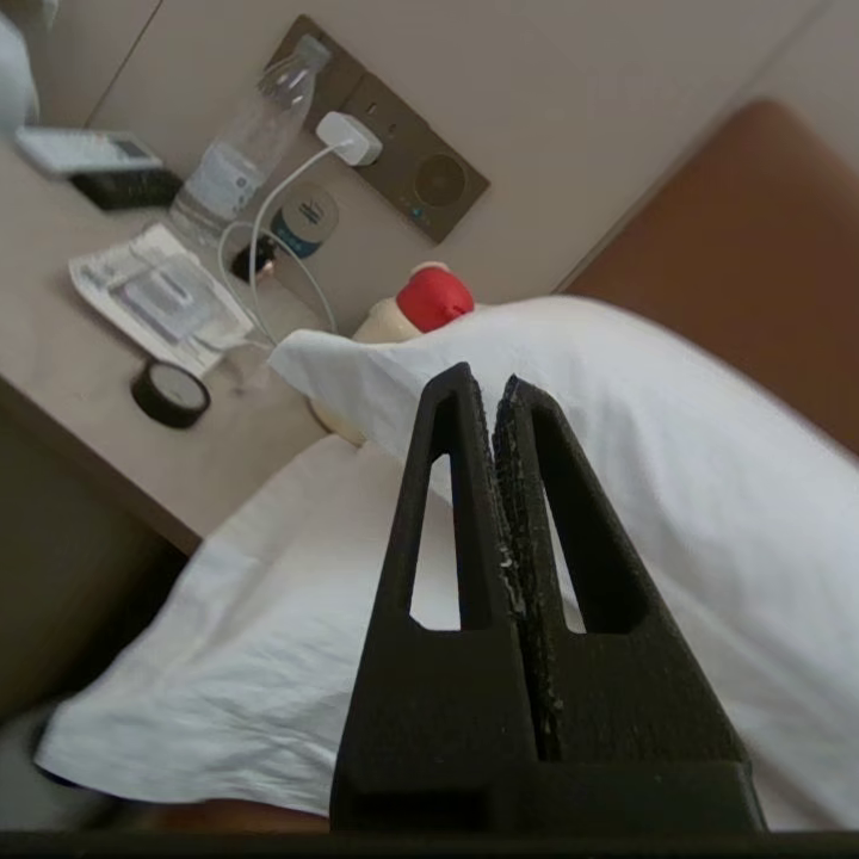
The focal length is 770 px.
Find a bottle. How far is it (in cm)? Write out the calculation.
Position in the image: (246, 153)
Edge pixels: (229, 121), (280, 158)
Span in the image = √((280 − 229)² + (158 − 121)²) = 63 px
Physical span ≈ 6.7 cm
Distance = focal length × physical span / span in the image = 770 × 6.7 / 63 = 81.9 cm
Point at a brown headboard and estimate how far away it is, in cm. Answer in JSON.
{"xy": [765, 258], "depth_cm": 81.8}
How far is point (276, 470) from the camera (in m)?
0.637
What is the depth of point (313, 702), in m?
0.445
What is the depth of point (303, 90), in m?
0.827
